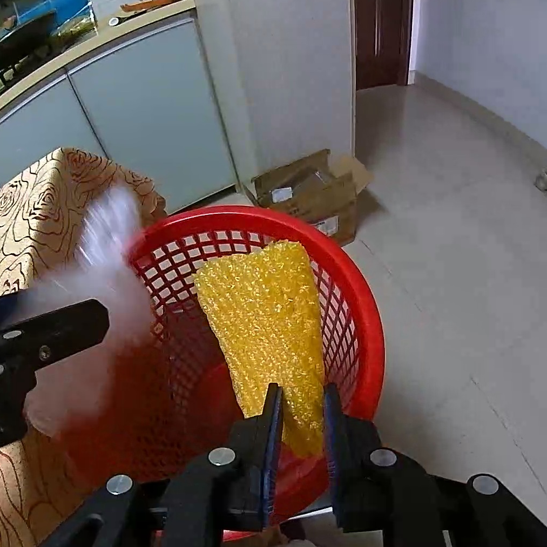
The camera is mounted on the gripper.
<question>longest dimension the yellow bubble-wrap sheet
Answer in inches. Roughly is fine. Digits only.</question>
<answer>3</answer>
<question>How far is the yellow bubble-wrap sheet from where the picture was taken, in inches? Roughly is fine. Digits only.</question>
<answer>5</answer>
